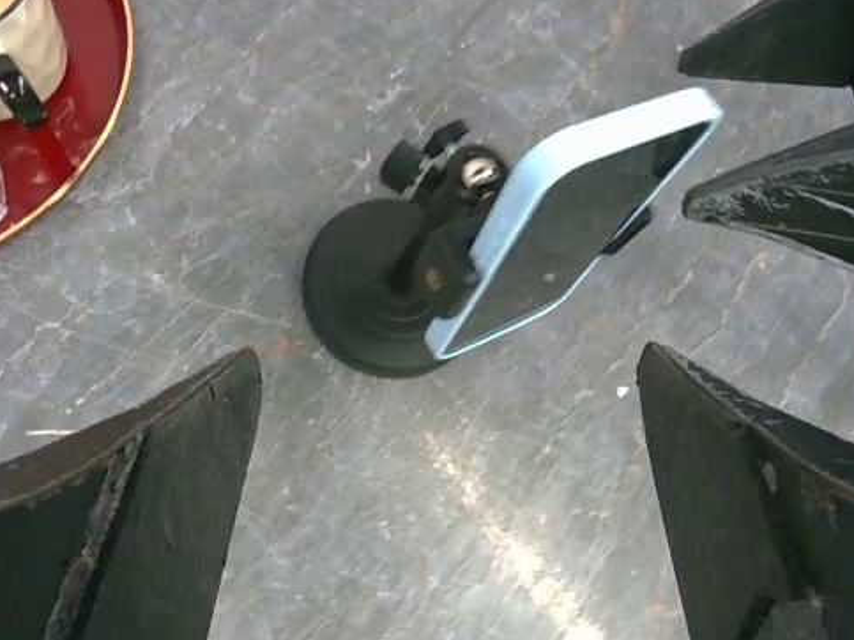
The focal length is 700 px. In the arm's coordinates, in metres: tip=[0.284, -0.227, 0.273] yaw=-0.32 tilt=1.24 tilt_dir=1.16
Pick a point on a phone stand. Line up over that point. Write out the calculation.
Phone stand: pixel (389, 266)
Where the gripper would land: (340, 464)
Offset right in the picture ≈ 0.021 m
Offset up in the picture ≈ 0.112 m
Picture right, in the arm's axes = (cos(yaw), sin(yaw)) = (cos(-0.32), sin(-0.32)) = (0.949, -0.315)
Picture up, in the arm's axes = (-sin(yaw), cos(yaw)) = (0.315, 0.949)
Move = offset right × picture right + offset up × picture up = 0.021 × (0.949, -0.315) + 0.112 × (0.315, 0.949) = (0.055, 0.100) m
New position = tip + move = (0.284, -0.227) + (0.055, 0.100) = (0.339, -0.127) m
Length of the move = √(0.055² + 0.100²) = 0.114 m
Lined up to begin with (within 0.02 m)? 0.114 ≥ 0.02, so no
